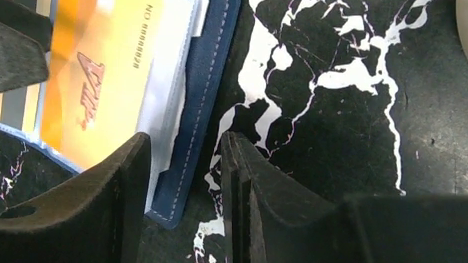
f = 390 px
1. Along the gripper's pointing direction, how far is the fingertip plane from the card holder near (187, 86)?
1.6 centimetres
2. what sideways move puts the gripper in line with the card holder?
0.1 centimetres right
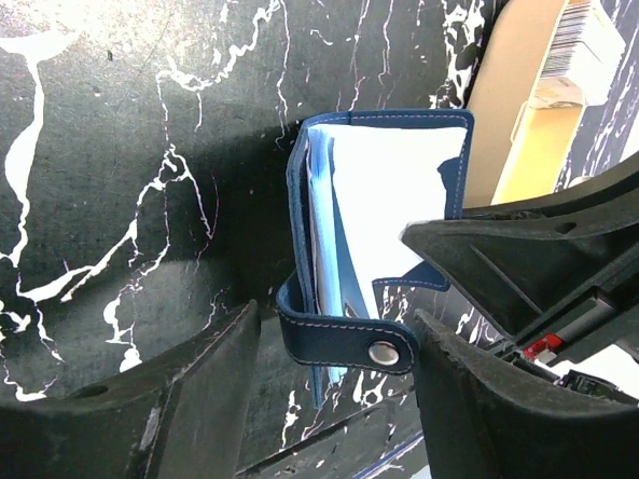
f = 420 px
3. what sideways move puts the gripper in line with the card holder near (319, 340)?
0.3 centimetres left
